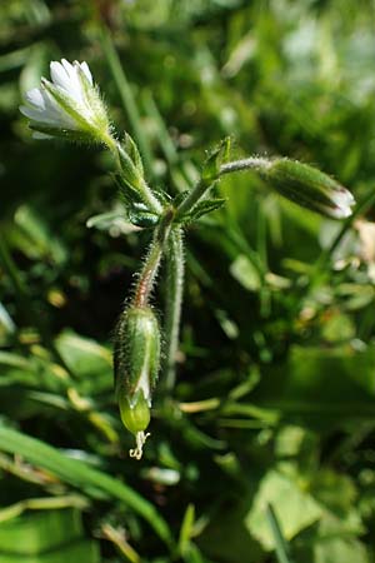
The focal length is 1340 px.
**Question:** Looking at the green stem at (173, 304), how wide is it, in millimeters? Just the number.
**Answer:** 1

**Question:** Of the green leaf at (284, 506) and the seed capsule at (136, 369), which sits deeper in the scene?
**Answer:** green leaf

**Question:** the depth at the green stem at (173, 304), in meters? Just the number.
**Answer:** 0.095

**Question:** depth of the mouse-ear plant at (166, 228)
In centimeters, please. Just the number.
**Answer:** 8.6

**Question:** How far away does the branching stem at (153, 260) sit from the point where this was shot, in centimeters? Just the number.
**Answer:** 8.6

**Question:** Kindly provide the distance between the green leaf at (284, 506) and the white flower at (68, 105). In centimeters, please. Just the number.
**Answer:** 3.7

